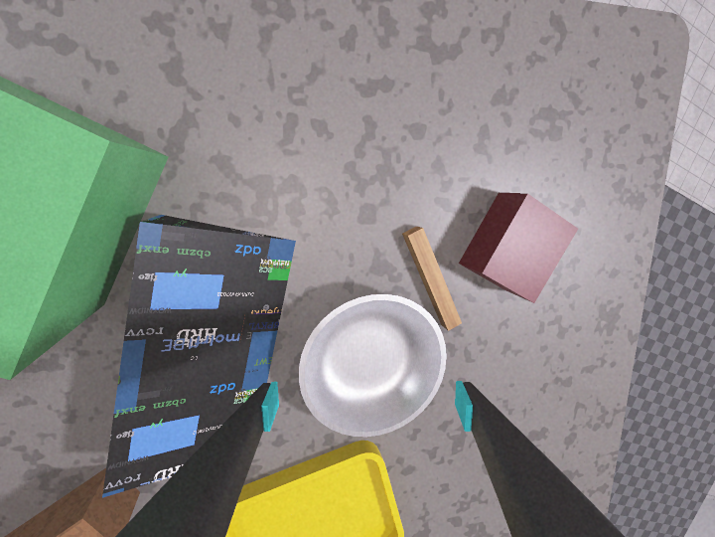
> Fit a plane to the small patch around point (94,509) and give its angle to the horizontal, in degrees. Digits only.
90
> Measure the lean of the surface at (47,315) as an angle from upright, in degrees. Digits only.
0
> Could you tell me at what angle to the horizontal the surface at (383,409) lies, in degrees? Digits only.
48
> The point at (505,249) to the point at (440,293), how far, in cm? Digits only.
4
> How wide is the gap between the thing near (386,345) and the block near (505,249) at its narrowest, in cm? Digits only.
3
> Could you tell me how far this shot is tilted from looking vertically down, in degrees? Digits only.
19
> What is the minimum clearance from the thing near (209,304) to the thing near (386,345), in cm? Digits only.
2
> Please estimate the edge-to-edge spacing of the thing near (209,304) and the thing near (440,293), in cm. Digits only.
6
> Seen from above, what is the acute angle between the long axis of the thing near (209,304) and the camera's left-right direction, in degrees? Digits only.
77
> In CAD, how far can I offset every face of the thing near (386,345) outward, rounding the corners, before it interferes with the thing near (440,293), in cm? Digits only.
1
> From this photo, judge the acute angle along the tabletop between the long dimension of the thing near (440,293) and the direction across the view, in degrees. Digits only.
65
